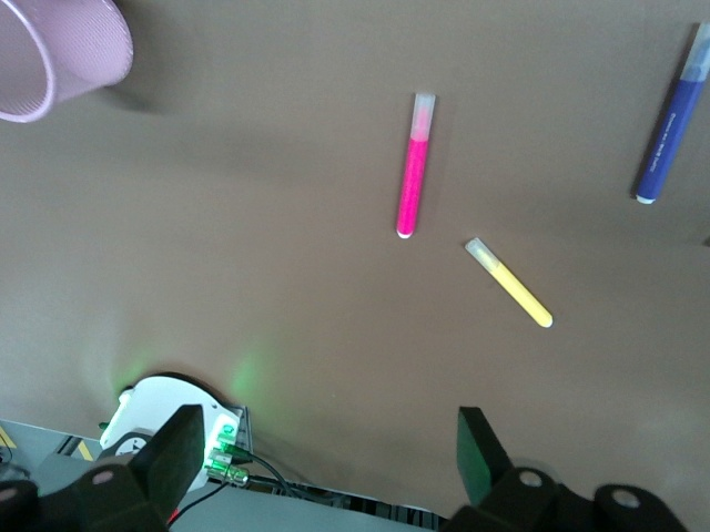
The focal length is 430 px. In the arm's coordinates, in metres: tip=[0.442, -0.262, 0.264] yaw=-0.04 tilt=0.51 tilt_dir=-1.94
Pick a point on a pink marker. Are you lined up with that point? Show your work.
Pink marker: at (423, 115)
Spot straight below the gripper: (398, 177)
Offset right in the image ≈ 0.019 m
Offset up in the image ≈ 0.058 m
Image right, in the arm's axes = (cos(yaw), sin(yaw)) = (cos(-0.04), sin(-0.04)) = (0.999, -0.040)
Image up, in the arm's axes = (-sin(yaw), cos(yaw)) = (0.040, 0.999)
Move = offset right × image right + offset up × image up = 0.019 × (0.999, -0.040) + 0.058 × (0.040, 0.999) = (0.021, 0.057) m
New position = tip + move = (0.442, -0.262) + (0.021, 0.057) = (0.463, -0.205) m
Distance to move = √(0.021² + 0.057²) = 0.061 m
Lined up (within 0.02 m)? 0.061 ≥ 0.02, so no
